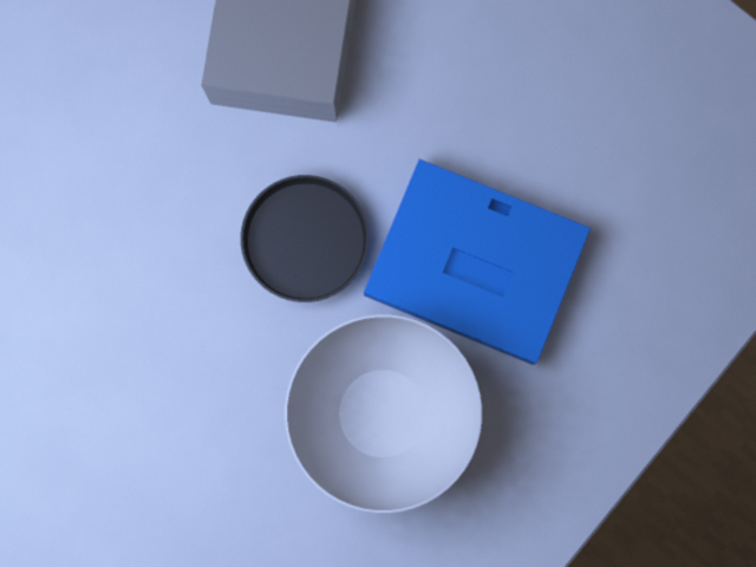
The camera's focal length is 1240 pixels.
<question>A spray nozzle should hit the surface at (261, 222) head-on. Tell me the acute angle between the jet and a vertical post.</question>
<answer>0 degrees</answer>
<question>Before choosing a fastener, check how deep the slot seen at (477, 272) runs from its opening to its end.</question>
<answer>0.4 cm</answer>
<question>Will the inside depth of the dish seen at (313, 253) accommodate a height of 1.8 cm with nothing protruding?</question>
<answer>nope</answer>
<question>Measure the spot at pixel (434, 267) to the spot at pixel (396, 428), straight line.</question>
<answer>10.5 cm</answer>
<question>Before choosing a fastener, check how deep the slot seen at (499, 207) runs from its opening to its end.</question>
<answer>0.9 cm</answer>
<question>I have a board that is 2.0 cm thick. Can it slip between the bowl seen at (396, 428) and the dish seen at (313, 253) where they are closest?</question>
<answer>yep</answer>
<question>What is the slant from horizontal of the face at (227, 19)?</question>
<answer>0 degrees</answer>
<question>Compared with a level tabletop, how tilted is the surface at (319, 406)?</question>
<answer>54 degrees</answer>
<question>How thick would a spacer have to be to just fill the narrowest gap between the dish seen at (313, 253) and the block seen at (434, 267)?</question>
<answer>0.7 cm</answer>
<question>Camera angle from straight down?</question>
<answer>6 degrees</answer>
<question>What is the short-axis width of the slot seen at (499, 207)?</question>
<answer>0.7 cm</answer>
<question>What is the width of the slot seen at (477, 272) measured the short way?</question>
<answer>1.7 cm</answer>
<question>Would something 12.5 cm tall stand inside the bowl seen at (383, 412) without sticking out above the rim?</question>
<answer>nope</answer>
